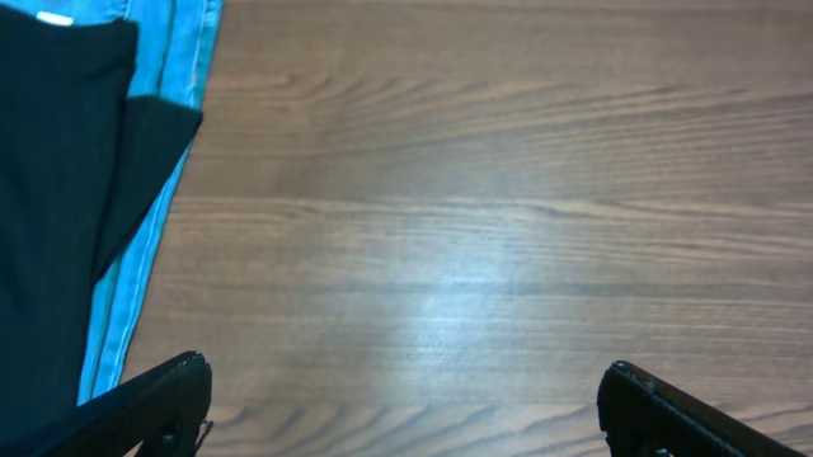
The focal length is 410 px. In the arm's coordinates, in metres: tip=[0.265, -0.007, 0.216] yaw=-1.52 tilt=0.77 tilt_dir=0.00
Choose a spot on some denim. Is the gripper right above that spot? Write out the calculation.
Denim: at (179, 23)
Spot straight below the gripper: (388, 365)
Error right in the picture ≈ -0.199 m
Error up in the picture ≈ 0.296 m
Picture right, in the arm's axes = (cos(yaw), sin(yaw)) = (cos(-1.52), sin(-1.52)) = (0.051, -0.999)
Picture up, in the arm's axes = (-sin(yaw), cos(yaw)) = (0.999, 0.051)
Move = error right × picture right + error up × picture up = -0.199 × (0.051, -0.999) + 0.296 × (0.999, 0.051) = (0.286, 0.214) m
Target = tip + move = (0.265, -0.007) + (0.286, 0.214) = (0.551, 0.207) m
Length of the move = √(0.286² + 0.214²) = 0.357 m
Lined up (within 0.02 m)? 0.357 ≥ 0.02, so no
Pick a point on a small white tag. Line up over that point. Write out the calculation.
Small white tag: at (60, 20)
Spot straight below the gripper: (388, 365)
Error right in the picture ≈ -0.290 m
Error up in the picture ≈ 0.279 m
Picture right, in the arm's axes = (cos(yaw), sin(yaw)) = (cos(-1.52), sin(-1.52)) = (0.051, -0.999)
Picture up, in the arm's axes = (-sin(yaw), cos(yaw)) = (0.999, 0.051)
Move = error right × picture right + error up × picture up = -0.290 × (0.051, -0.999) + 0.279 × (0.999, 0.051) = (0.264, 0.304) m
Target = tip + move = (0.265, -0.007) + (0.264, 0.304) = (0.529, 0.297) m
Length of the move = √(0.264² + 0.304²) = 0.403 m
Already lined up (within 0.02 m)? 0.403 ≥ 0.02, so no
